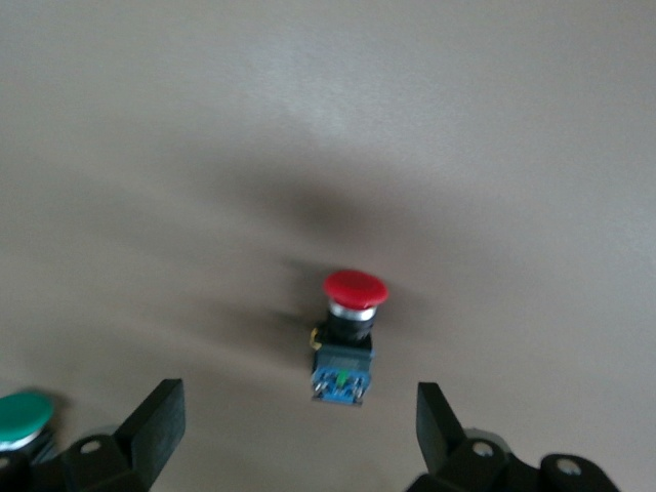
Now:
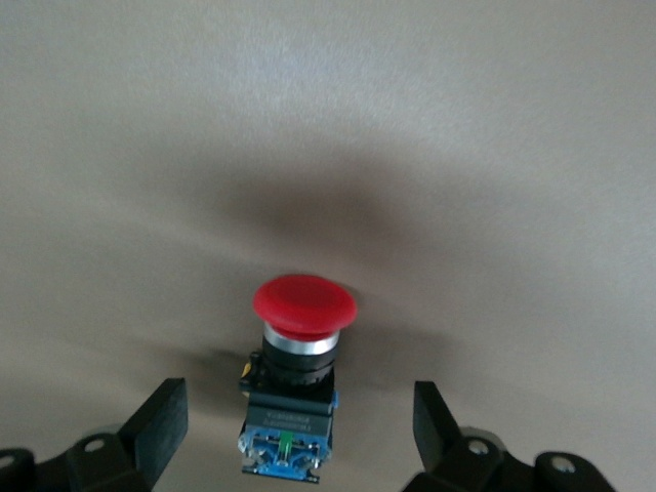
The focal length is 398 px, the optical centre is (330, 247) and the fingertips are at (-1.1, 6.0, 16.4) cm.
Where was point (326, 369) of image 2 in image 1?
[368, 329]
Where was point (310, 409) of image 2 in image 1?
[358, 355]
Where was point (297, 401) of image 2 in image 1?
[350, 350]
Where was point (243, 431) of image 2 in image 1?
[314, 370]
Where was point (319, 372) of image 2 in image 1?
[364, 331]
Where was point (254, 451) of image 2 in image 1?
[321, 384]
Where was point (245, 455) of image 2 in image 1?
[314, 387]
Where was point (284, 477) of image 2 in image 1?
[339, 402]
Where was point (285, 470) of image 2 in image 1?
[339, 398]
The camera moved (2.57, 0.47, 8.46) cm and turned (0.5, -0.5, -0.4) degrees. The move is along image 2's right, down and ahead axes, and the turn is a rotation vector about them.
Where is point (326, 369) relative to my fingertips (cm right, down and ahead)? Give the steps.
Match in image 1: (368, 329)
Lens distortion: small
Without the rotation = (368, 329) rotated by (-0.5, 0.5, 0.4) degrees = (371, 333)
Parallax in x = 371 - 326 = 45 px
Pixels from centre = 371 - 330 = 41 px
Depth = (focal length * move right - pixels from centre * move ahead) / parallax = (398 * 2.57 - 41 * 8.46) / 45 = (1022.86 - 346.86) / 45 = 676 / 45 = 15.0 cm
Right of the camera = (x - centre x) * depth / focal length = (326 - 330) * 15.0 / 398 = -0.2 cm
Down from the camera = (y - centre y) * depth / focal length = (369 - 247) * 15.0 / 398 = 4.6 cm
From the fingertips = (right, down, depth) - fingertips = (-0.2, 4.6, 15.0) - (-1.1, 6.0, 16.4) = (0.9, -1.4, -1.4) cm
Between the fingers? maybe
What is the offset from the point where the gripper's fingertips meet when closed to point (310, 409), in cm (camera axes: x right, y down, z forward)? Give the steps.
Match in image 1: (358, 355)
Lens distortion: small
Without the rotation = (358, 355) rotated by (-0.5, 0.5, 0.4) degrees = (361, 359)
Parallax in x = 361 - 310 = 51 px
Pixels from centre = 361 - 330 = 31 px
Depth = (focal length * move right - pixels from centre * move ahead) / parallax = (398 * 2.57 - 31 * 8.46) / 51 = (1022.86 - 262.26) / 51 = 760.6 / 51 = 14.9 cm
Right of the camera = (x - centre x) * depth / focal length = (310 - 330) * 14.9 / 398 = -0.7 cm
Down from the camera = (y - centre y) * depth / focal length = (409 - 247) * 14.9 / 398 = 6.1 cm
From the fingertips = (right, down, depth) - fingertips = (-0.7, 6.1, 14.9) - (-1.1, 6.0, 16.4) = (0.4, 0.1, -1.5) cm
Between the fingers? yes
